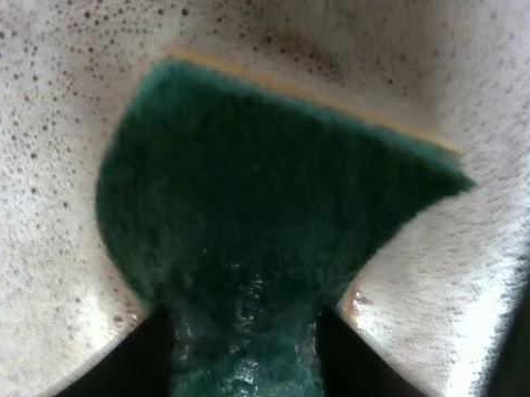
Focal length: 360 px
Where do I need to move, side to side and up and down, to be pointing at the green sponge? Roughly is fine. Answer in a sentence.

Getting the TCP in line with the green sponge takes 4 millimetres right and 39 millimetres up.

What's the camera depth reading for the green sponge? Roughly is fine. Answer in a sentence.

The green sponge lies at roughly 81 millimetres from the camera.

